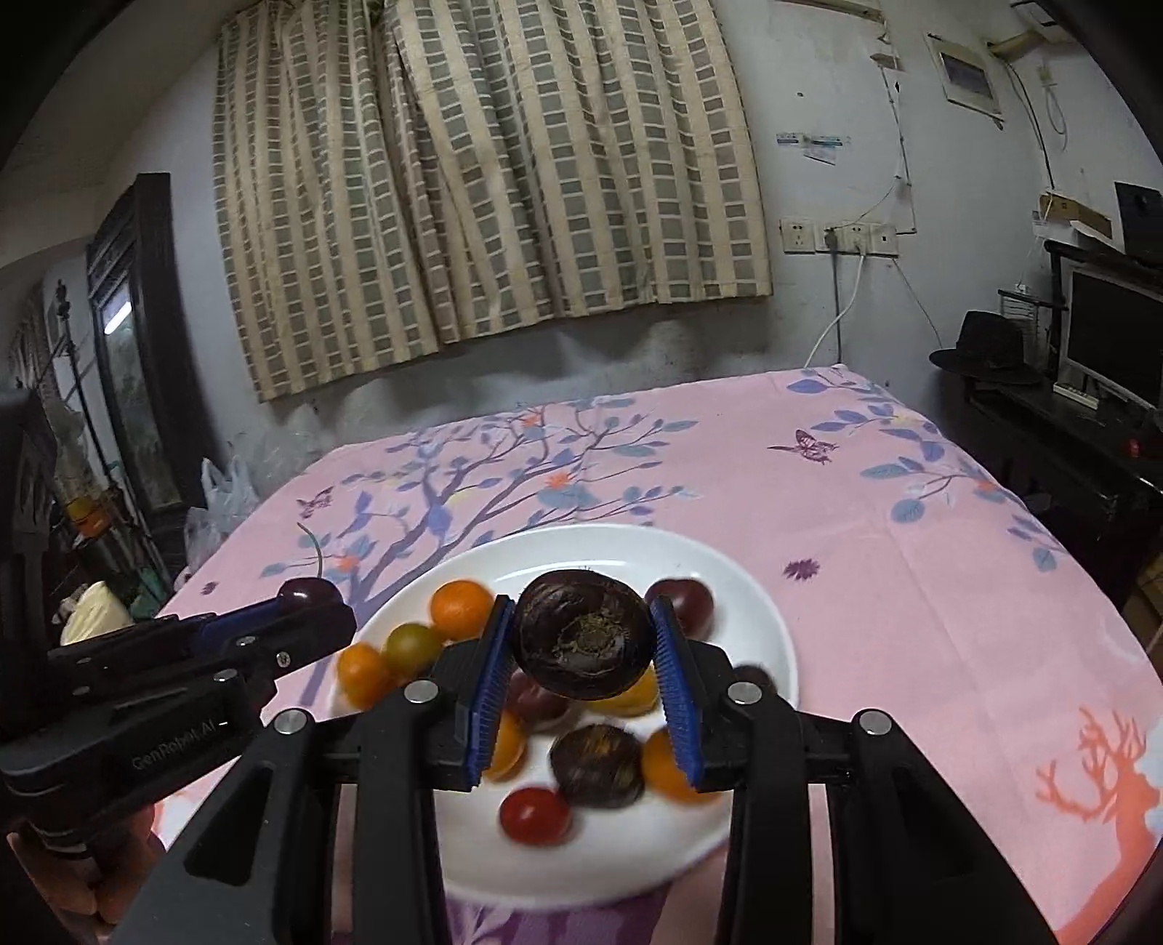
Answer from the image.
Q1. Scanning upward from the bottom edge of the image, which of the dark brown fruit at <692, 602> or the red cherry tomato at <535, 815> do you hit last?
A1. the dark brown fruit

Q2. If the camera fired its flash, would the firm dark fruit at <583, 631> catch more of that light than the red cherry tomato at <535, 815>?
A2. yes

